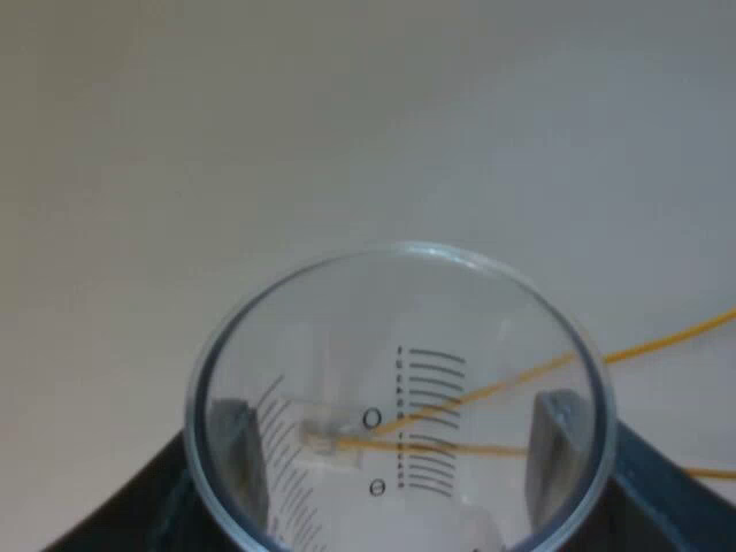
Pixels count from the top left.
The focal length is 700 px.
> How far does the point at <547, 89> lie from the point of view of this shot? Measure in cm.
61 centimetres
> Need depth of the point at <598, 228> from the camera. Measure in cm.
61 centimetres
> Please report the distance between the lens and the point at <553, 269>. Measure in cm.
62 centimetres
